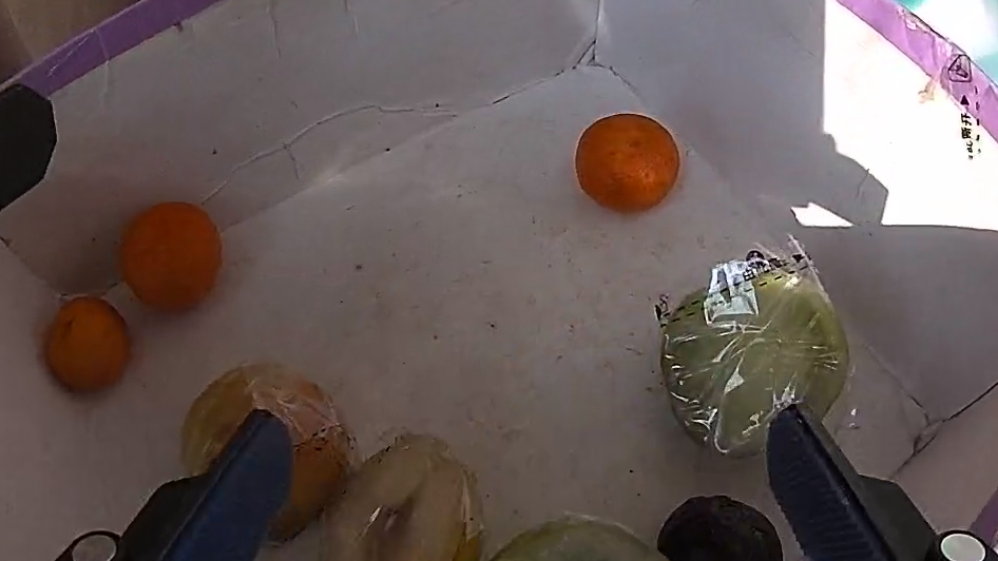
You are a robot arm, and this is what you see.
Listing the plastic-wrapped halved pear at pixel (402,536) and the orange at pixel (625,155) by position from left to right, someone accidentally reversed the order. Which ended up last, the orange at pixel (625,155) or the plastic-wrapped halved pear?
The plastic-wrapped halved pear.
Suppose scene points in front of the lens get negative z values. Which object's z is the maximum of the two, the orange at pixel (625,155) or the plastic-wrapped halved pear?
The plastic-wrapped halved pear.
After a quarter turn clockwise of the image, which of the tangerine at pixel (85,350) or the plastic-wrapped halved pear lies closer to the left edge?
The plastic-wrapped halved pear.
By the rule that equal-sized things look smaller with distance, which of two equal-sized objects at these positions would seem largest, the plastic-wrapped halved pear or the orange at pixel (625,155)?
The plastic-wrapped halved pear.
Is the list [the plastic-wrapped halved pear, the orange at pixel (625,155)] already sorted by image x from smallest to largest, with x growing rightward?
Yes.
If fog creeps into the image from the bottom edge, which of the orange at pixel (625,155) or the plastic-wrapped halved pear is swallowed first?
The plastic-wrapped halved pear.
